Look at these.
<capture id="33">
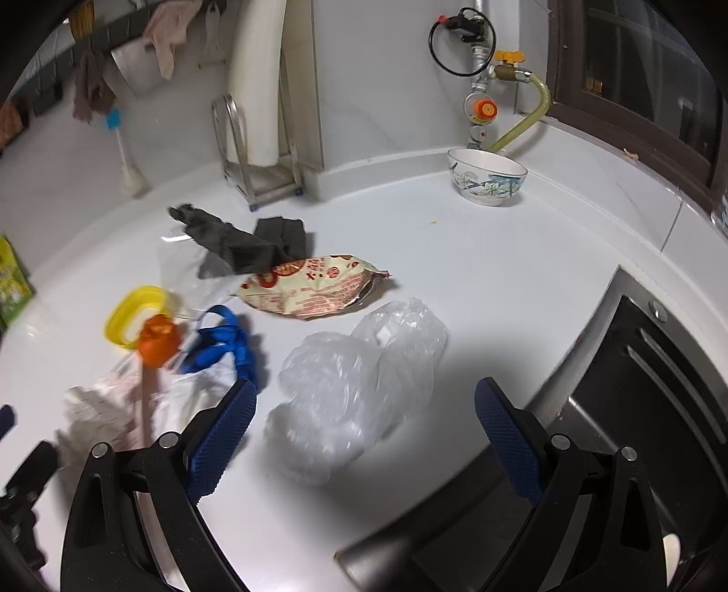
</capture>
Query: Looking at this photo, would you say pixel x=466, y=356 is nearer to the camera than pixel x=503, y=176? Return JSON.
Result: {"estimate": true}
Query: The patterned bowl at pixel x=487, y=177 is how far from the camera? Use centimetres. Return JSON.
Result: {"estimate_cm": 29.9}
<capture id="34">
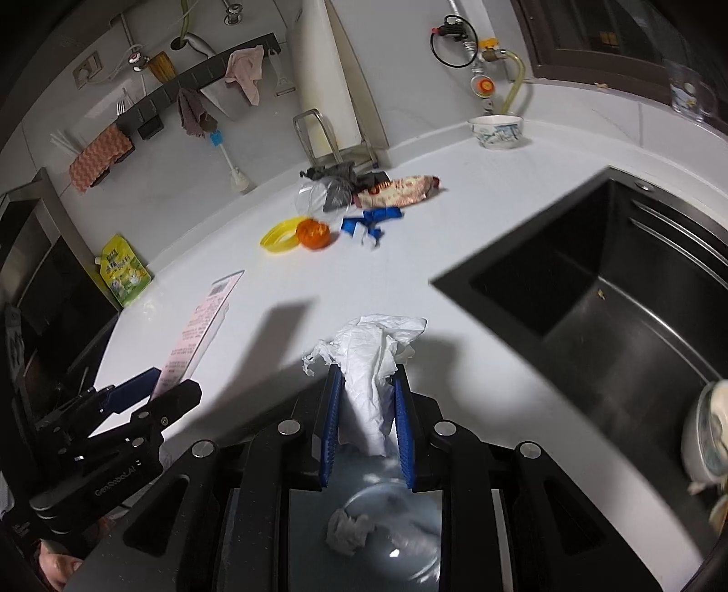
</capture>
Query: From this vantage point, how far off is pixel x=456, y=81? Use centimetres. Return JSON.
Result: {"estimate_cm": 44.7}
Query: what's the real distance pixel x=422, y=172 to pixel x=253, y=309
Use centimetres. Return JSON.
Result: {"estimate_cm": 35.7}
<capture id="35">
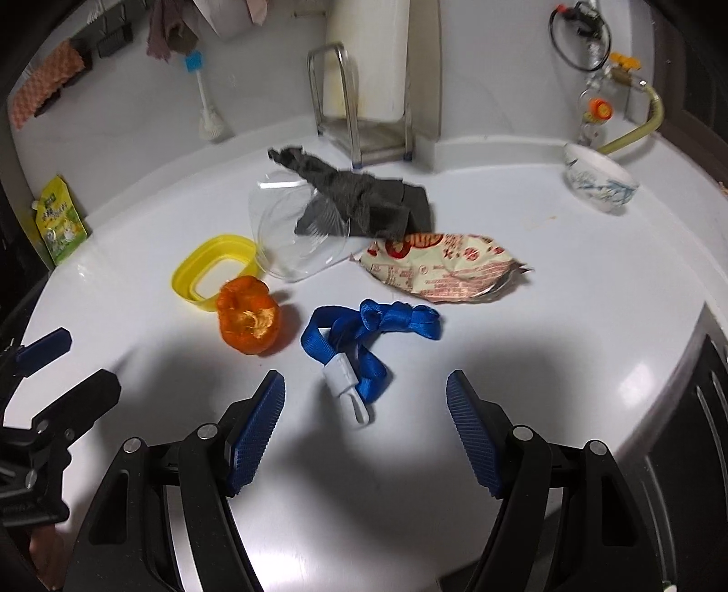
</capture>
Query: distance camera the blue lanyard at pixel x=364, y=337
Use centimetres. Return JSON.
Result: {"estimate_cm": 16.3}
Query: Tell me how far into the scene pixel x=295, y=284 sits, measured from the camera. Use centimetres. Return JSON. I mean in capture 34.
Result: {"estimate_cm": 31.0}
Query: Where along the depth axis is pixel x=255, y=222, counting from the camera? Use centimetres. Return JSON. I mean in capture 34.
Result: {"estimate_cm": 54.9}
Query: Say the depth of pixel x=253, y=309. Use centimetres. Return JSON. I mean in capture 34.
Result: {"estimate_cm": 30.5}
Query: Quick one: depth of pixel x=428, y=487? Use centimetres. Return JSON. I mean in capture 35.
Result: {"estimate_cm": 11.2}
